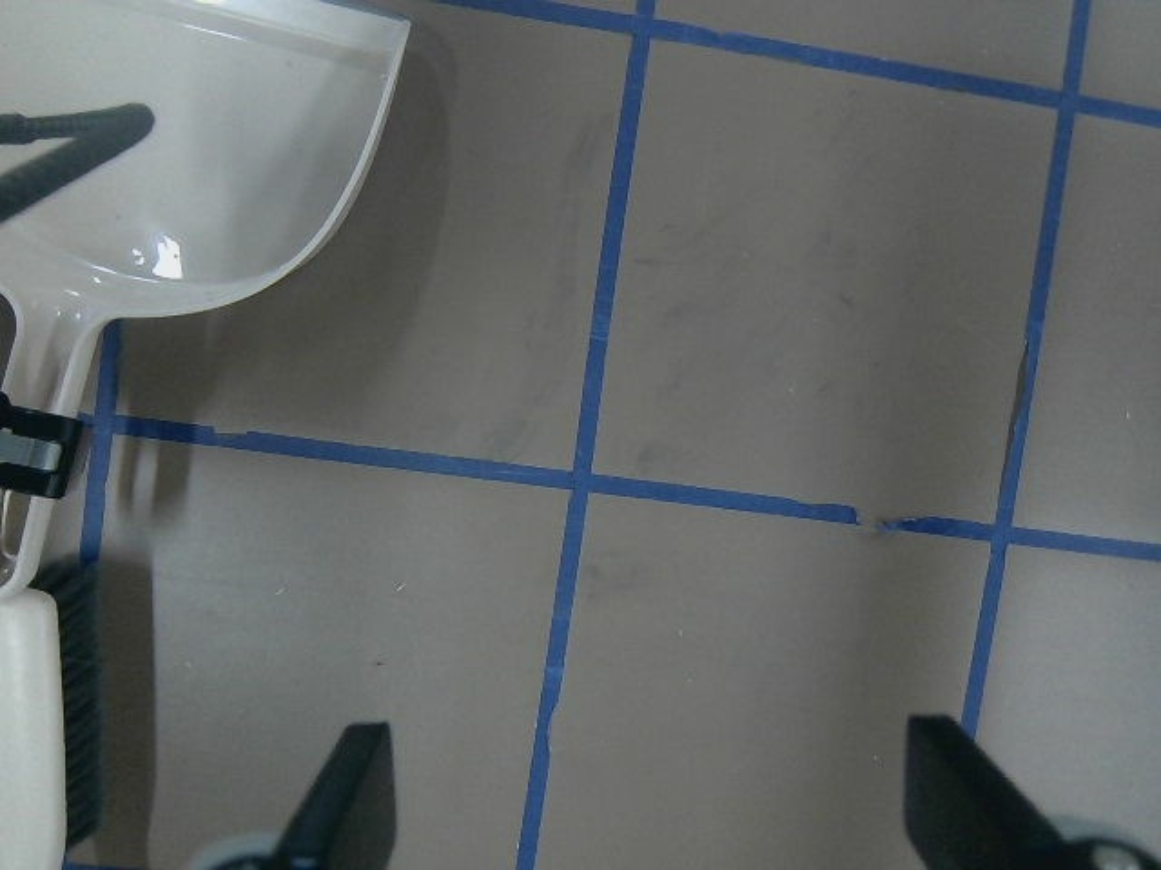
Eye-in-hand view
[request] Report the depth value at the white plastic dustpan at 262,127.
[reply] About 417 millimetres.
